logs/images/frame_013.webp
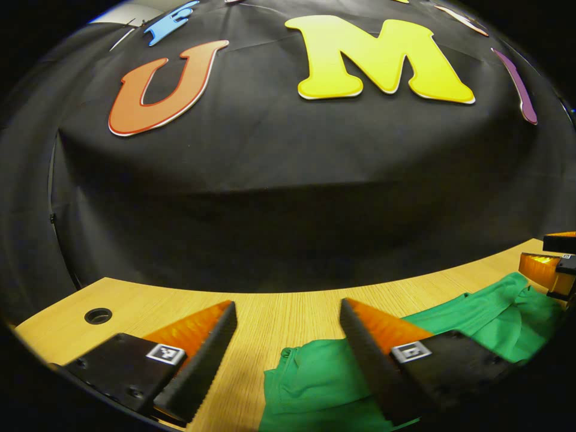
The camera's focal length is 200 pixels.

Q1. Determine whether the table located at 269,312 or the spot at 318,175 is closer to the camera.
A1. The table located at 269,312

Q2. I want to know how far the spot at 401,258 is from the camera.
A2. Around 304 mm

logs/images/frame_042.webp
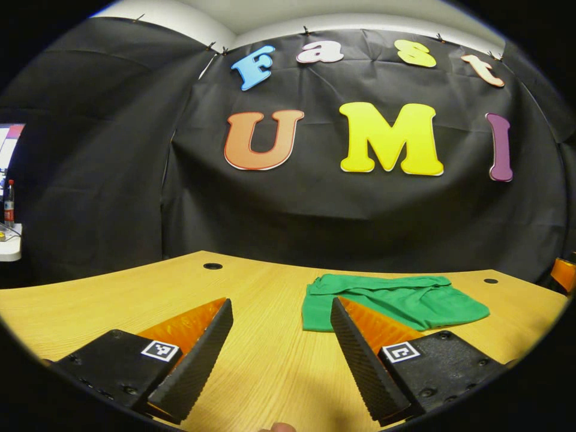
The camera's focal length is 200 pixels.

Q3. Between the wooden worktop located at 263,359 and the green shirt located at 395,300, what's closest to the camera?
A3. The wooden worktop

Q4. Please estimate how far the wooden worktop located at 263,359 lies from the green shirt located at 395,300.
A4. Around 265 mm

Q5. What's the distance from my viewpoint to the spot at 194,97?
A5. Around 686 mm

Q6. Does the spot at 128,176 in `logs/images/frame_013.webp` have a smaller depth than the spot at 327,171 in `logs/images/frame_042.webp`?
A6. Yes

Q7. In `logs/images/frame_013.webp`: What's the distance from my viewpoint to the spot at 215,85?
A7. Around 253 mm

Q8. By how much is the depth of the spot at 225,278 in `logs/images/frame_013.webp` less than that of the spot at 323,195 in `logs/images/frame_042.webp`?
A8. 269 mm

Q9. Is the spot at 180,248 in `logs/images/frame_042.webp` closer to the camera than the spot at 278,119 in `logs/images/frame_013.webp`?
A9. No

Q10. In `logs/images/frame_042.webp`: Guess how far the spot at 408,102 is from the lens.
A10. Around 465 mm

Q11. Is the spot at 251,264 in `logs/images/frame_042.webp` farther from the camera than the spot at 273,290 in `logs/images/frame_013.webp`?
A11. Yes

